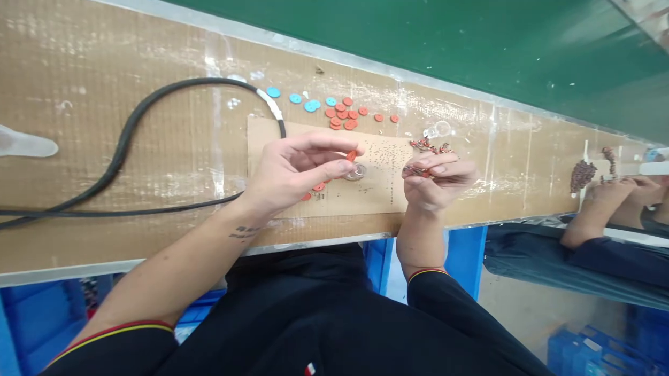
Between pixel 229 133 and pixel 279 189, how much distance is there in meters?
0.171

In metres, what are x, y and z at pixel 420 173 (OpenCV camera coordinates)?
(0.081, -0.018, 0.154)

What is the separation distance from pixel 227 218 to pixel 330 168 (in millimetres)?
116

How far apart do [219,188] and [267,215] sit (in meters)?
0.118

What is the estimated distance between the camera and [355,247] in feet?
1.457

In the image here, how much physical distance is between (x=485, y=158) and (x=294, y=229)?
1.604 ft

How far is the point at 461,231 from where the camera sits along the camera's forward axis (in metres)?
0.629

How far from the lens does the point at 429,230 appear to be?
25.3cm

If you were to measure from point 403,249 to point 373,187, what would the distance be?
0.544ft

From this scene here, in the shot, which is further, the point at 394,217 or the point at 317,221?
the point at 394,217

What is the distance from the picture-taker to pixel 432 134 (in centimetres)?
32.3

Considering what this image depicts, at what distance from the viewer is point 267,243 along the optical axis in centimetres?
26.5

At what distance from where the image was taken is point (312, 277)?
32.0cm

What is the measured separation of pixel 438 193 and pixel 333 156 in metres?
0.126

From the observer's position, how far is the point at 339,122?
27.7 cm

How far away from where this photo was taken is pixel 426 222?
0.245m

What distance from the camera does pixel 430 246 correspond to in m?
0.275

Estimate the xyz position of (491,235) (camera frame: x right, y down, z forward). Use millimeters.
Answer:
(749, 298, 745)

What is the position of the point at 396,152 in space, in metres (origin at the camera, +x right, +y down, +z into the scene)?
(0.119, -0.090, 0.314)
